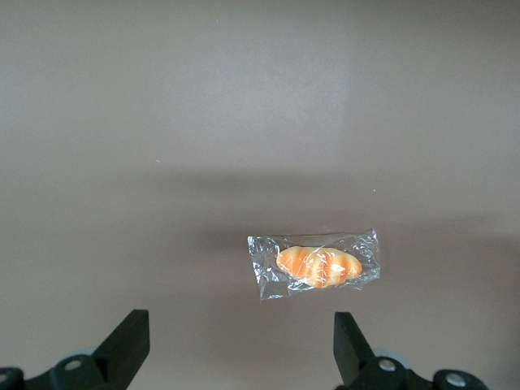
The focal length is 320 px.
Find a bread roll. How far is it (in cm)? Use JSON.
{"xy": [320, 267], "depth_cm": 47.5}
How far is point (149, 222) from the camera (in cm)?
49.9
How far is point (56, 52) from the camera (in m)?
0.445
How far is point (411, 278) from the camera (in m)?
0.520
